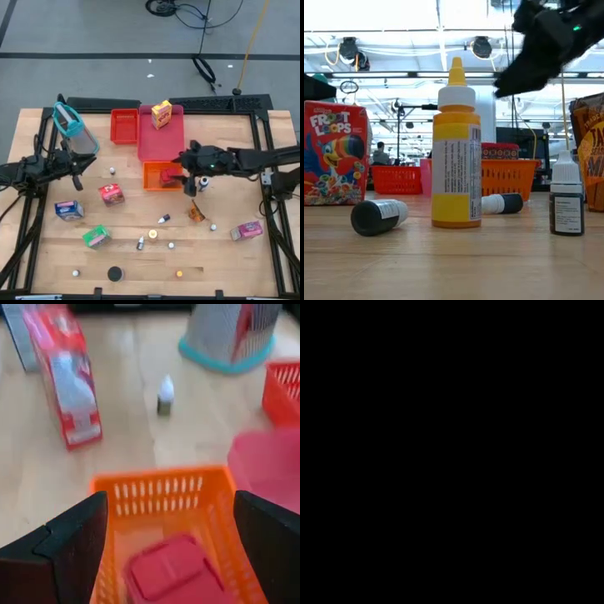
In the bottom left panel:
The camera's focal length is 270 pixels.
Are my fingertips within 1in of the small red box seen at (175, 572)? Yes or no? No
